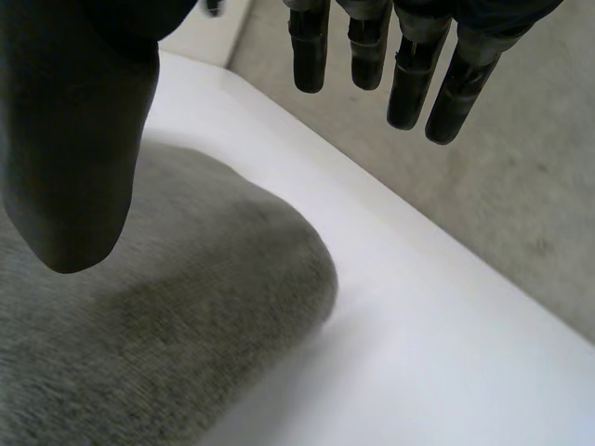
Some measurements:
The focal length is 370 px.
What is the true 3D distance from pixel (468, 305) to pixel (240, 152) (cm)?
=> around 35.8 cm
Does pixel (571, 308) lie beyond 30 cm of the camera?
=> yes
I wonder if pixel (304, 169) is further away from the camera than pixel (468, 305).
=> yes
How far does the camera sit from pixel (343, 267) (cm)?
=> around 38.7 cm
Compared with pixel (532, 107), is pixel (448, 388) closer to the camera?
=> yes
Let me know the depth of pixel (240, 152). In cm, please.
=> around 51.8 cm
